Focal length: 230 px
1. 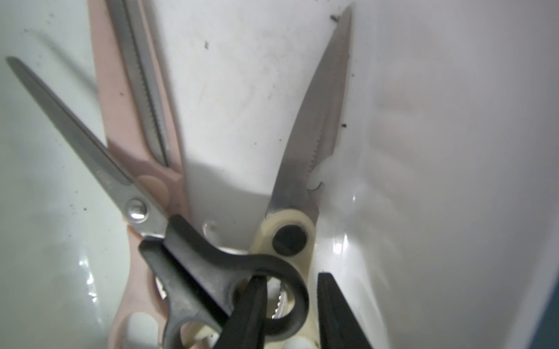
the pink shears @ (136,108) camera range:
3.6 in
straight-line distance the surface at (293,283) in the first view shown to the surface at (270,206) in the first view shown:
1.1 in
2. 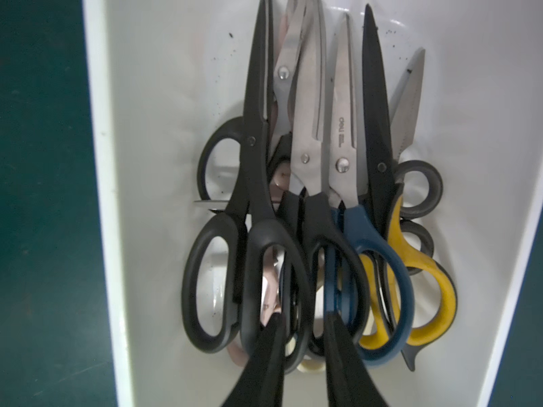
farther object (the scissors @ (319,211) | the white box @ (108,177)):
the scissors
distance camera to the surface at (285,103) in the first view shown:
3.6 in
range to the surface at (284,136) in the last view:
4.6 in
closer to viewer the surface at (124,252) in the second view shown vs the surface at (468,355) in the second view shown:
the surface at (124,252) in the second view shown
